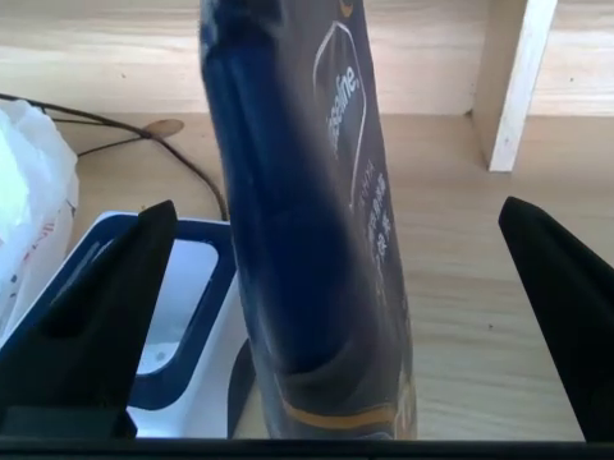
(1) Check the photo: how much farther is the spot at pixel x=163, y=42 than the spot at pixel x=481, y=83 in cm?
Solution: 6.1
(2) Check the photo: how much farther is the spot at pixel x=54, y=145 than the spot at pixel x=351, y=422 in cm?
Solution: 24.5
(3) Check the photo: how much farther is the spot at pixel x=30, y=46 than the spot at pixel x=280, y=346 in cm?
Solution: 39.9
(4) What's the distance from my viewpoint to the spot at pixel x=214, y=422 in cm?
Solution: 16.8
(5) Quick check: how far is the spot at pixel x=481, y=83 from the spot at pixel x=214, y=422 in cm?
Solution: 34.5
